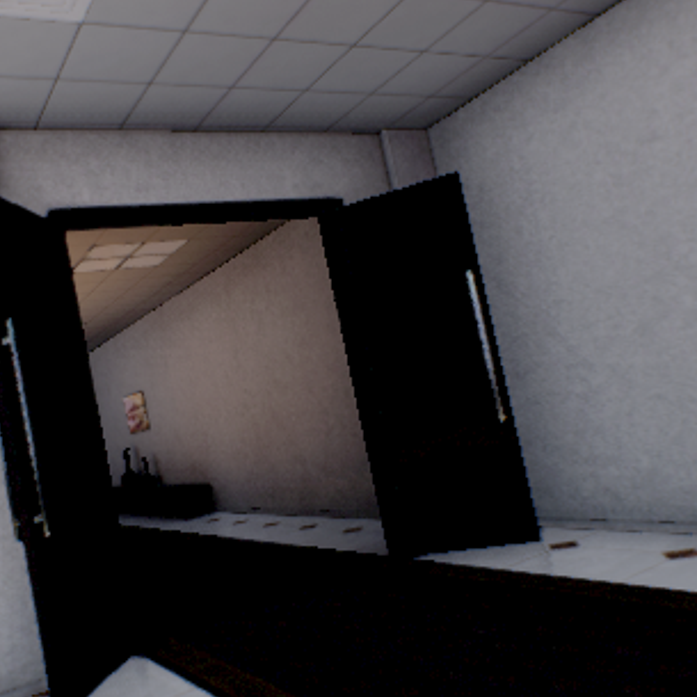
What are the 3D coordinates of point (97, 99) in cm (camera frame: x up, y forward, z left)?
(136, 388, 139)

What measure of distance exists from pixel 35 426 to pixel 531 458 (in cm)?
340

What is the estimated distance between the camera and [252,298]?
8.17m

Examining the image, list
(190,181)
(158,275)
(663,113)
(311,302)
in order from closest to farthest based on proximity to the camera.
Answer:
1. (663,113)
2. (190,181)
3. (311,302)
4. (158,275)

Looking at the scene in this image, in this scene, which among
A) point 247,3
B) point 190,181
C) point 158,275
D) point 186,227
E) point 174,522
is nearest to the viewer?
point 247,3

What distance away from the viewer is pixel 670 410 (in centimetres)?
444

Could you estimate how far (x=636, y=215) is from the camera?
4.45 meters

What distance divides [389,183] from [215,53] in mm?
2017

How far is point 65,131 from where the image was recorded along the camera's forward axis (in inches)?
163

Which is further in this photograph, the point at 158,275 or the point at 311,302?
the point at 158,275

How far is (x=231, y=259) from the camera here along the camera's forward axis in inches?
332

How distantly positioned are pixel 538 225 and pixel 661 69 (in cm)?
112

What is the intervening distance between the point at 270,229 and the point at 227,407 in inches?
102

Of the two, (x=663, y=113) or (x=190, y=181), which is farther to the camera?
(x=190, y=181)

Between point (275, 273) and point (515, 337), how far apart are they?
3197 millimetres

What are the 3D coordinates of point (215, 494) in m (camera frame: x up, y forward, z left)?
(-1.98, 9.68, 1.84)

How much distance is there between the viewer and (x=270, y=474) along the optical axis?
8365mm

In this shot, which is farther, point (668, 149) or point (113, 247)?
point (113, 247)

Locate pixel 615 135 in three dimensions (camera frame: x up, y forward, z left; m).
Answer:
(1.22, 4.49, -1.50)

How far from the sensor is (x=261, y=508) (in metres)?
8.66

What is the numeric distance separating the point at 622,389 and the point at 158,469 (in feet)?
27.4

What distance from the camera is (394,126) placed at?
5.44 metres

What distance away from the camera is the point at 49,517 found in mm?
3137
